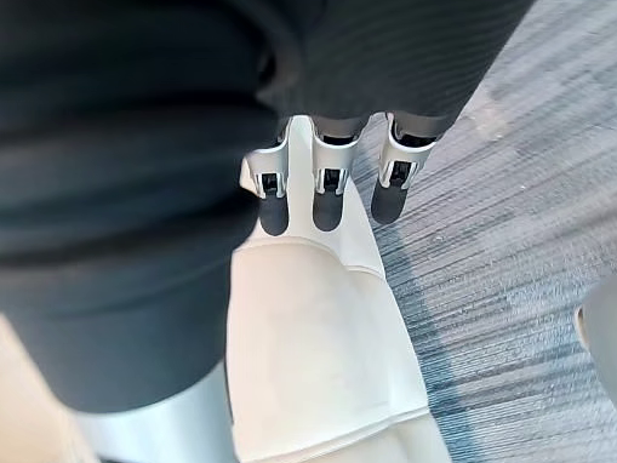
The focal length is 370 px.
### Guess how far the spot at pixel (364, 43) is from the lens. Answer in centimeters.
6.8

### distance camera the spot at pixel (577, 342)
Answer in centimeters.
47.9

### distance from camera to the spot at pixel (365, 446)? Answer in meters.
0.313

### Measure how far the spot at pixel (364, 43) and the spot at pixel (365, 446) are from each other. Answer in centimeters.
33.5

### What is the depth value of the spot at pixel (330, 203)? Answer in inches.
7.3

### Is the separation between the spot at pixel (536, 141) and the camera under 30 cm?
no

